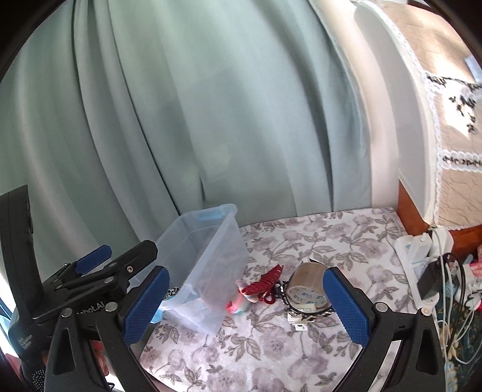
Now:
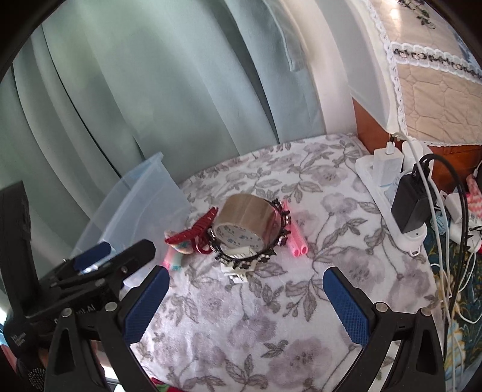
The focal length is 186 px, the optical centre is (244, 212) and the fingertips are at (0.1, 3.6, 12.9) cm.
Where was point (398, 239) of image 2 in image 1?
[418, 303]
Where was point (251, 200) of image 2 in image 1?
[319, 268]
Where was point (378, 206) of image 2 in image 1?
[408, 278]
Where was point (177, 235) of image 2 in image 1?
[250, 286]
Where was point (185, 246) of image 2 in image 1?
[254, 296]
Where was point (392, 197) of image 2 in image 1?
[419, 273]
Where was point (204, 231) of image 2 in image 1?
[272, 286]
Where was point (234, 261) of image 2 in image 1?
[302, 314]
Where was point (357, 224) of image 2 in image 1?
[391, 291]
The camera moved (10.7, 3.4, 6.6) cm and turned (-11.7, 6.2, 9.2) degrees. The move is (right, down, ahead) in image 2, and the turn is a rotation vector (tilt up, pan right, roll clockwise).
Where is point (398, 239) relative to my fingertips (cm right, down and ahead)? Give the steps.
Same point in image 1: (418, 303)
Lens distortion: too large to triangulate
Estimated depth ≈ 18.0 cm
Right of the camera ≈ 20.2 cm
Down from the camera ≈ 3.5 cm
From the fingertips = (right, down, depth) - fingertips = (20.2, 3.5, 18.0) - (0.1, 3.6, 12.9) = (20.1, -0.1, 5.1) cm
Would the fingertips close on that exact spot? no
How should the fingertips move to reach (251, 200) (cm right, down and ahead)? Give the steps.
Same point in image 1: (319, 268)
Lens distortion: too large to triangulate
Estimated depth ≈ 26.0 cm
Right of the camera = (x - centre x) × depth / focal length = (251 - 244) × 26.0 / 186 = 1.0 cm
Down from the camera = (y - centre y) × depth / focal length = (200 - 212) × 26.0 / 186 = -1.7 cm
From the fingertips = (right, down, depth) - fingertips = (1.0, -1.7, 26.0) - (0.1, 3.6, 12.9) = (0.9, -5.3, 13.1) cm
Would the fingertips close on that exact spot? no
